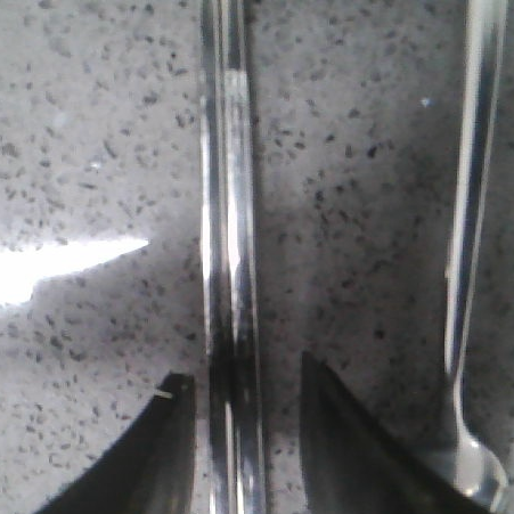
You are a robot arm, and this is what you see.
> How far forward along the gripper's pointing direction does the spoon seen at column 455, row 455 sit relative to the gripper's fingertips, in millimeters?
12
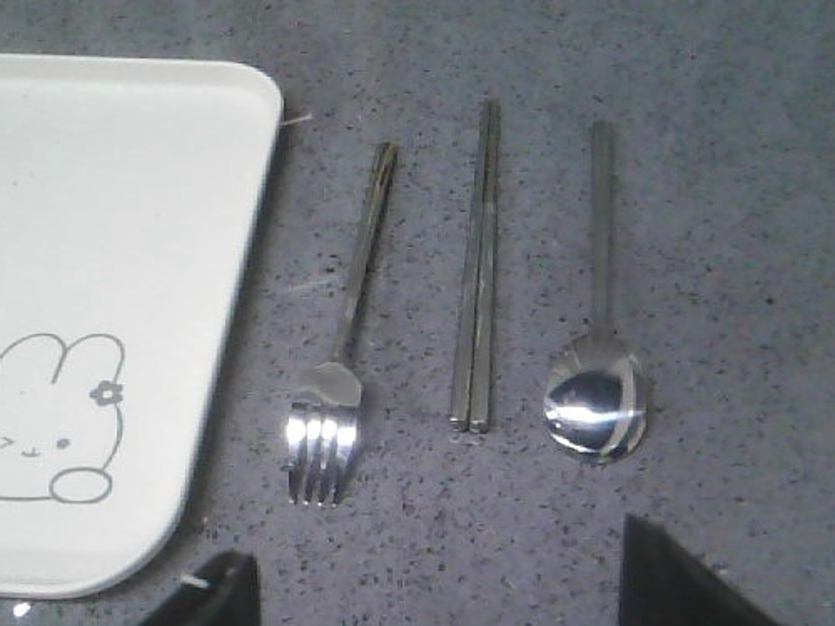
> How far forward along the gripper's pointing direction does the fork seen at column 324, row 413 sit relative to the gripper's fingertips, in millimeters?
171
